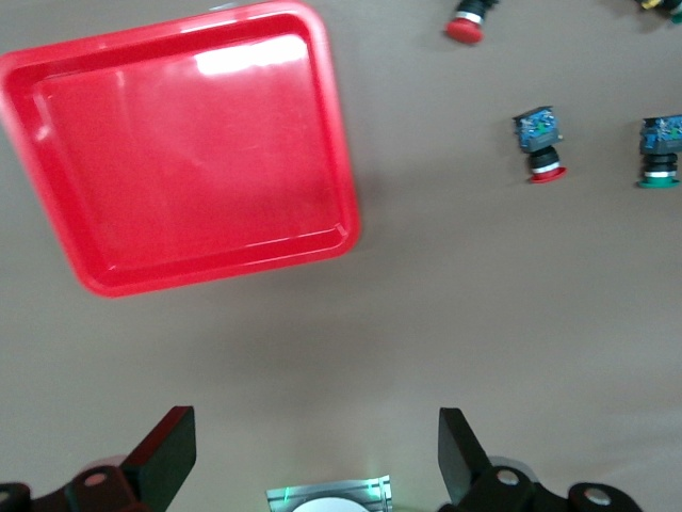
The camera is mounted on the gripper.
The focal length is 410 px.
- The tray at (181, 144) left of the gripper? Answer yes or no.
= Yes
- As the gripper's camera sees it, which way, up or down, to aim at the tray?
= up
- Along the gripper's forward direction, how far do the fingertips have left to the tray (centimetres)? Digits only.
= 30.1
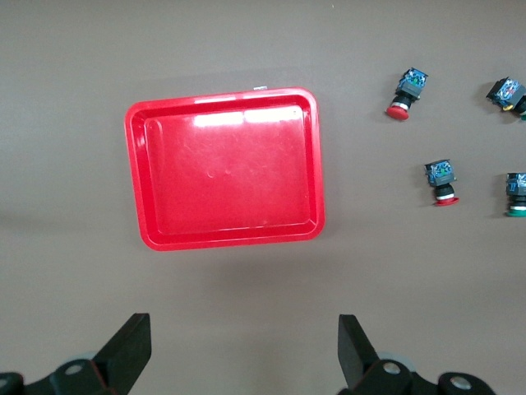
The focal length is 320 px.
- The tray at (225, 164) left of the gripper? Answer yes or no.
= Yes
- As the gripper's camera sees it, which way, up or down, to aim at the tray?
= up
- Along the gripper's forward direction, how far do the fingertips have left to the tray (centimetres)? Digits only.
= 42.1
